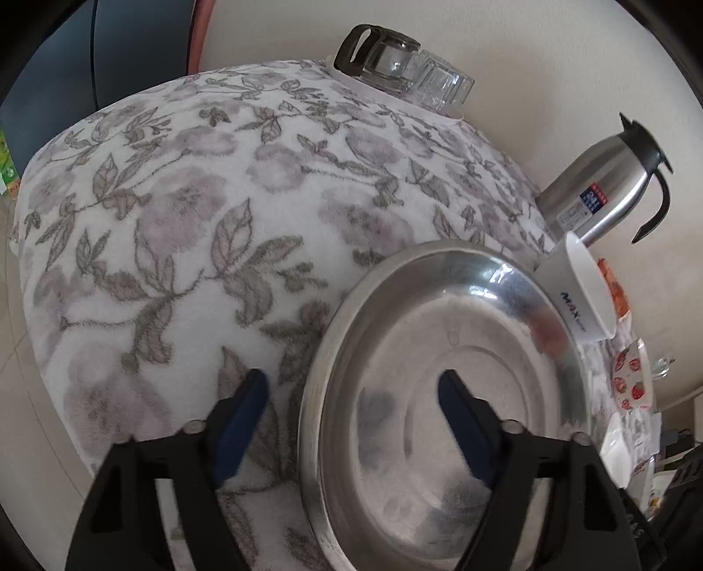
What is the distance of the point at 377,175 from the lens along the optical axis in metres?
0.22

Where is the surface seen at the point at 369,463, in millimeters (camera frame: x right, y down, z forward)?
(10, 81, 118)

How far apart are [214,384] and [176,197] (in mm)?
126

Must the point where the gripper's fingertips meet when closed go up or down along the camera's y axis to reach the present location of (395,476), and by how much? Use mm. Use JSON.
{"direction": "down", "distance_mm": 57}

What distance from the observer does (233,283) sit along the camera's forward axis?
135 millimetres

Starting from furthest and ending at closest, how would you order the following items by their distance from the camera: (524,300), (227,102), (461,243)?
1. (227,102)
2. (524,300)
3. (461,243)

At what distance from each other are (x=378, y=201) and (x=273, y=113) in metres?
0.15

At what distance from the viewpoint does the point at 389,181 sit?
217mm

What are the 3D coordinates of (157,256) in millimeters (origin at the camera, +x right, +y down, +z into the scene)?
(-111, -26, 125)

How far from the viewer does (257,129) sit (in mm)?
199

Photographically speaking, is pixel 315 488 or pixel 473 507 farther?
pixel 473 507

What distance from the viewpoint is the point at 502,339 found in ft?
0.61

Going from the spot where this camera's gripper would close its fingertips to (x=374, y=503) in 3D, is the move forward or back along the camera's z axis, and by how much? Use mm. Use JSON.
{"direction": "back", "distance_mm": 22}

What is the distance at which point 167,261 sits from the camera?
0.413 feet

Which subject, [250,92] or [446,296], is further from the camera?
[250,92]

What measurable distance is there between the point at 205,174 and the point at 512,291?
245 mm

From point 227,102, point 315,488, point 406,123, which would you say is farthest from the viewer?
point 406,123

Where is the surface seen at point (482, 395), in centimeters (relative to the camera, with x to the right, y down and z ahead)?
(8.8, 6.3, 15.7)

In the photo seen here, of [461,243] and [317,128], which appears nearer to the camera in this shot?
[461,243]

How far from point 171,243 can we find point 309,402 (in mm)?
121

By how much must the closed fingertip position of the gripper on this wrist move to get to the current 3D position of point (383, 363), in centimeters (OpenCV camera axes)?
(1.8, -0.1, 1.4)

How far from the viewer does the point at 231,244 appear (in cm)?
14.4

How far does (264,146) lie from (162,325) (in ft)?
0.54

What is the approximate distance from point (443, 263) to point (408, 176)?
4.76 inches

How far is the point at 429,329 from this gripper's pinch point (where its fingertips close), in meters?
0.06

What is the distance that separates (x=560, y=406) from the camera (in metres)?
0.17

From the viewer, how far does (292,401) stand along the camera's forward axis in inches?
4.75
